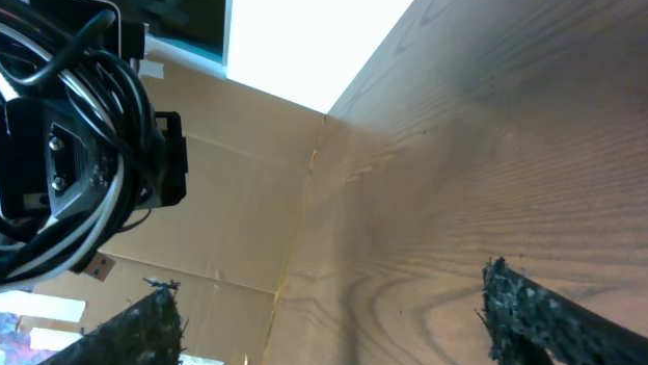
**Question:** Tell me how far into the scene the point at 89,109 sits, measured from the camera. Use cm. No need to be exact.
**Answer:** roughly 13 cm

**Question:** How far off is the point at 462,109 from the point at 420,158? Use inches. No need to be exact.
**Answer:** roughly 3 in

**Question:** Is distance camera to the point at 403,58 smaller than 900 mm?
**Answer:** yes

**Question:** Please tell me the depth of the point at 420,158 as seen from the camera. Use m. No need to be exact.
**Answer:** roughly 0.44 m

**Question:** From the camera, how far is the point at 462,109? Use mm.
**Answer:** roughly 380 mm

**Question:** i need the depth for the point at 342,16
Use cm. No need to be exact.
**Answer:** roughly 75 cm

